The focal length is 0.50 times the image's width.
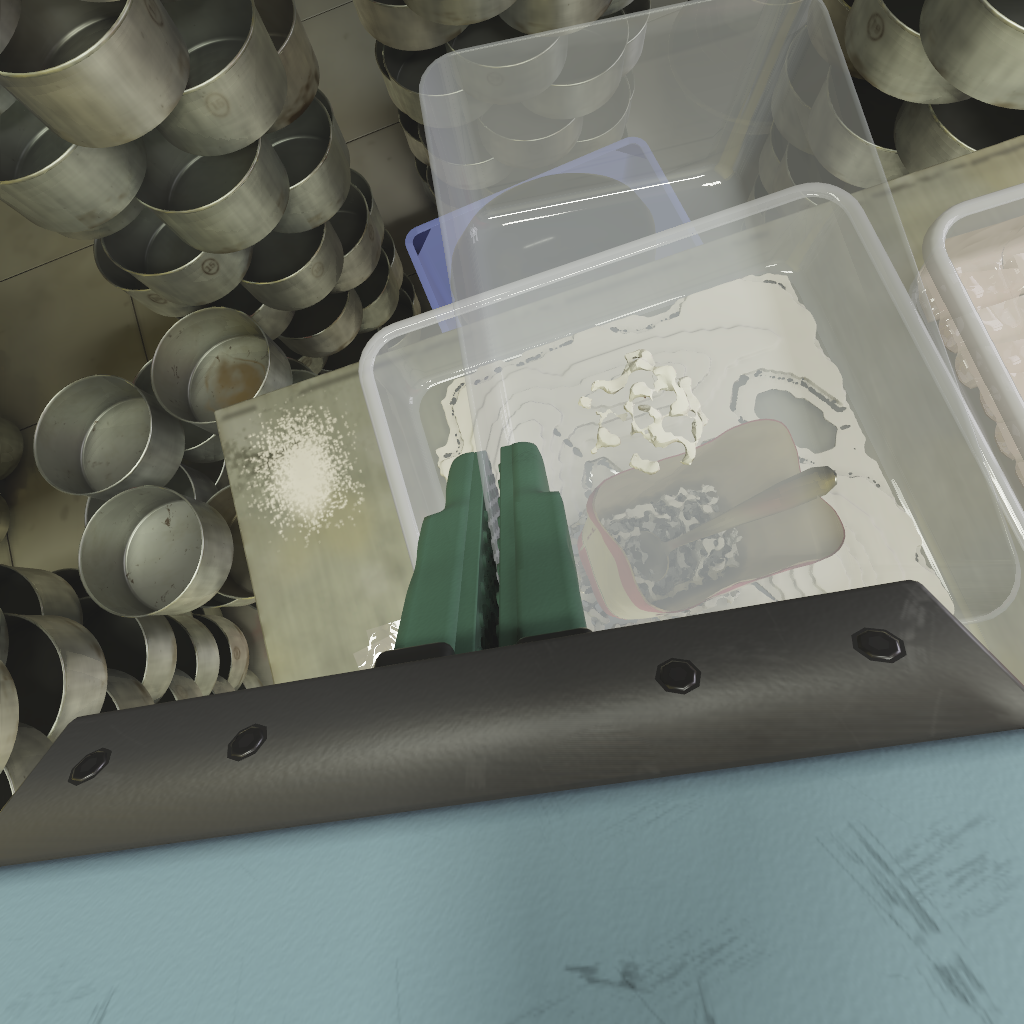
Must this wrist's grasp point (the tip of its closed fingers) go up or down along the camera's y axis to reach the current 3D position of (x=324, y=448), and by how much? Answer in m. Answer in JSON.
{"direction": "up", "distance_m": 0.038}

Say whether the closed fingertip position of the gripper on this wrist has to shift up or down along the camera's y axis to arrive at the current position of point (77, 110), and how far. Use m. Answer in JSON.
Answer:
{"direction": "up", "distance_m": 0.315}

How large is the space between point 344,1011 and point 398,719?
0.025 metres

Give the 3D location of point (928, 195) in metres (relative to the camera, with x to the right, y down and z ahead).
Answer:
(0.309, -0.235, 0.396)

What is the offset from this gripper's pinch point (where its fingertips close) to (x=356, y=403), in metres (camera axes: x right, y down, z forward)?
(-0.114, -0.072, 0.251)

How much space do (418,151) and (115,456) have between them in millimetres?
824

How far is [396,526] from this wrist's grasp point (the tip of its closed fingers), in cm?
24.6

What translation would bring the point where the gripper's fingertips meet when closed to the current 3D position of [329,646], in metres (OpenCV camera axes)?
(-0.124, 0.103, 0.220)

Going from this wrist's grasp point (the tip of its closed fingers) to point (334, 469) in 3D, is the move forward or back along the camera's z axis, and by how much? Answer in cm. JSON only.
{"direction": "forward", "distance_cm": 24.2}

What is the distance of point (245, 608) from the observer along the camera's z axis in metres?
1.102

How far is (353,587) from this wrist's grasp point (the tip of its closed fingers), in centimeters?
25.9

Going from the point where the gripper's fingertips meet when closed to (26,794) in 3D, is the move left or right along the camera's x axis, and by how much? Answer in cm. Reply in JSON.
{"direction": "left", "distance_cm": 5.5}

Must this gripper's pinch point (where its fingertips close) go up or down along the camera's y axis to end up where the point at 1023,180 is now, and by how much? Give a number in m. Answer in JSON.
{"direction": "up", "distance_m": 0.234}

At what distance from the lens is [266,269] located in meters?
0.757

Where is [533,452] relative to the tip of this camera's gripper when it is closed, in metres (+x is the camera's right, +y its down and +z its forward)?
(0.009, -0.006, -0.013)

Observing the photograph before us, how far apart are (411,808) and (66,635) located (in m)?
0.771

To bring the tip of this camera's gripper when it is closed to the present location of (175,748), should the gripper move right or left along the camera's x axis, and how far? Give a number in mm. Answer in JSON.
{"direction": "left", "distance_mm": 38}

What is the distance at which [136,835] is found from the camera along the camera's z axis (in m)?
0.056

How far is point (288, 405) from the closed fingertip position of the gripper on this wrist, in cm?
31.4

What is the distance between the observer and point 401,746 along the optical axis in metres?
0.058
